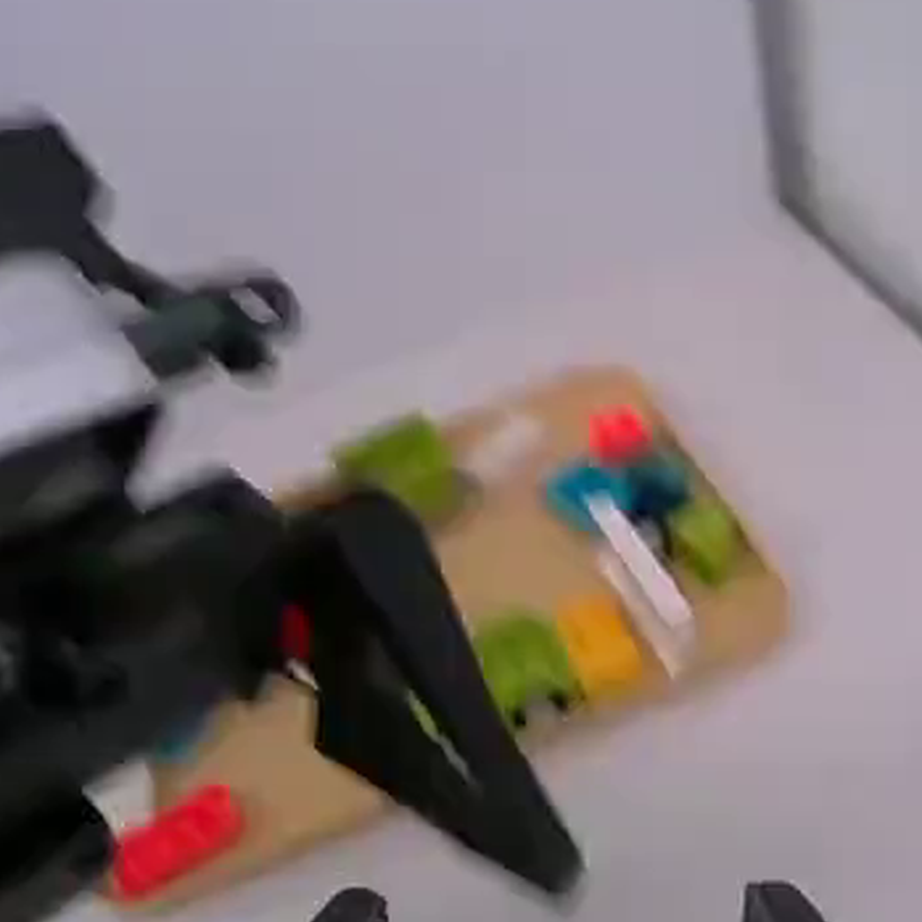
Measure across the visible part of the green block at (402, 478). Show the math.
Real size ~ 6.4 cm
Edges: (378, 428), (422, 518)
Size in the image = sqrt((422 - 378)**2 + (518 - 428)**2) = 100 px
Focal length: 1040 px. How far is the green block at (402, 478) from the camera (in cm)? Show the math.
Depth = focal length * real size / size in the image = 1040 * 6.4 / 100 = 66.6 cm
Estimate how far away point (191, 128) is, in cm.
65.6
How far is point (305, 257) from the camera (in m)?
0.731
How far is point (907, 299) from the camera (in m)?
0.708
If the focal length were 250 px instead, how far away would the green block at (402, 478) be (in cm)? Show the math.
Depth = focal length * real size / size in the image = 250 * 6.4 / 100 = 16.0 cm
